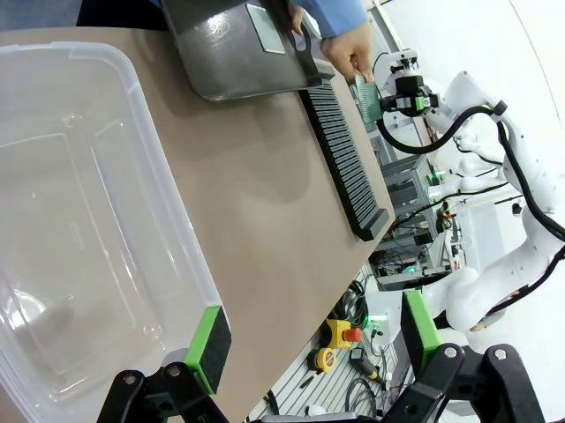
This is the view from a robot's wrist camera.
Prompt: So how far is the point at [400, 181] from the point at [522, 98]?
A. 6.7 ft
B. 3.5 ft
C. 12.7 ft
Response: A

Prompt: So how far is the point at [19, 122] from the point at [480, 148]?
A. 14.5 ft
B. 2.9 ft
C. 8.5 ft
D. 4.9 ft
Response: C

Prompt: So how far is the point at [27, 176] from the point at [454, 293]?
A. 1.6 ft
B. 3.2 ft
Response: B

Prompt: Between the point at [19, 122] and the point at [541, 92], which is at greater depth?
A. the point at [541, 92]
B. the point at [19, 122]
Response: A

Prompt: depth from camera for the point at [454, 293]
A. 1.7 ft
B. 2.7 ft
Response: B

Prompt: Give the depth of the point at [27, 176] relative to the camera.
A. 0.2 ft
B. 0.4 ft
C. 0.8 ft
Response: C

